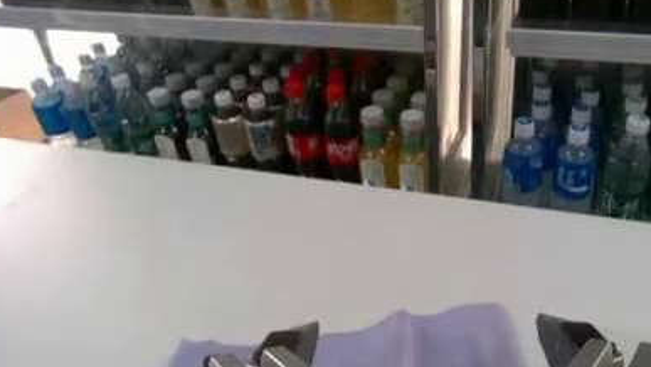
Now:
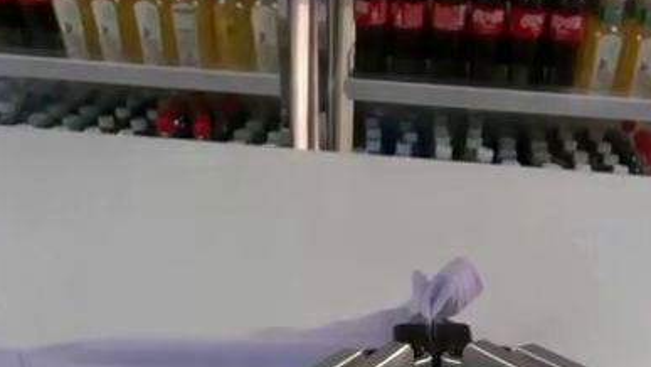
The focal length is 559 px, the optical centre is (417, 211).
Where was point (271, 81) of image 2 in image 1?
[414, 35]
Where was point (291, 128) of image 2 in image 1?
[437, 94]
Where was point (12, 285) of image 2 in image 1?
out of view
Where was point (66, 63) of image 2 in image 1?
[190, 21]
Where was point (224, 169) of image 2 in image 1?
[310, 246]
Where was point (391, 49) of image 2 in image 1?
out of view
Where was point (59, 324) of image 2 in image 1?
out of view
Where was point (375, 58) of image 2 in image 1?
out of view
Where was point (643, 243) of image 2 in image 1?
out of view
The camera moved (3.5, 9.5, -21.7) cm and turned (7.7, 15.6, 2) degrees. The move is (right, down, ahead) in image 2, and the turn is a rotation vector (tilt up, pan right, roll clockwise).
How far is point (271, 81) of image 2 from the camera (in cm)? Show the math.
Match in image 1: (414, 35)
Lens distortion: small
Without the rotation = (414, 35) rotated by (-7.7, -15.6, -2) degrees = (255, 113)
Shift in y = 113 - 81 = 32 px
Pixels from centre = 113 - 211 = -98 px
Depth = (focal length · move down - pixels from centre · move ahead) / shift = (559 · 9.5 - (-98) · (-21.7)) / 32 = (5310.5 - 2126.6) / 32 = 3183.9 / 32 = 99.5 cm
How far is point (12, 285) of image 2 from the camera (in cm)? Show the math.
Match in image 1: out of view, so can't triangulate
Depth by eye ≈ 32.4 cm
